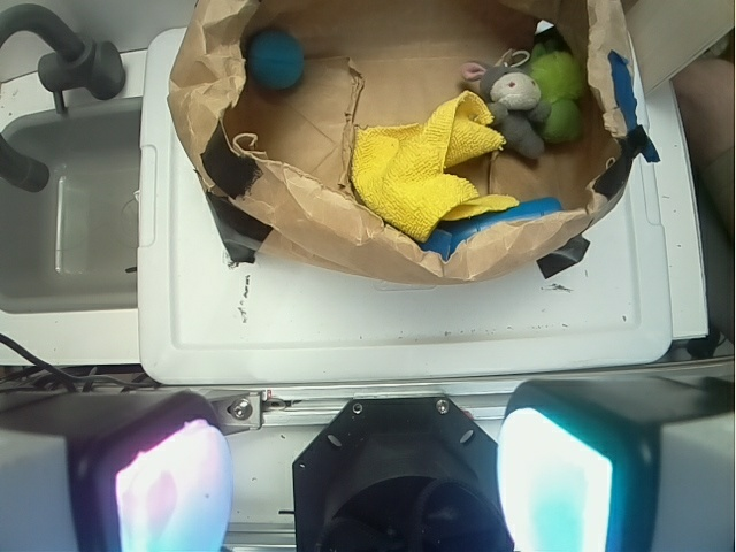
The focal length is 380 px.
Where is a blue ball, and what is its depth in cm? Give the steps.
Position in the image: (274, 58)
Edge pixels: (275, 29), (275, 90)
Span in the image = 90 - 29 = 61 px
Physical span ~ 4.3 cm
Distance = focal length * physical span / span in the image = 380 * 4.3 / 61 = 26.8 cm
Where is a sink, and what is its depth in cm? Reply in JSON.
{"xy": [68, 219], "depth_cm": 38.3}
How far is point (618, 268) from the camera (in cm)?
27.5
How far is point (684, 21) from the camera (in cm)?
22.9
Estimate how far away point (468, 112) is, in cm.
24.1
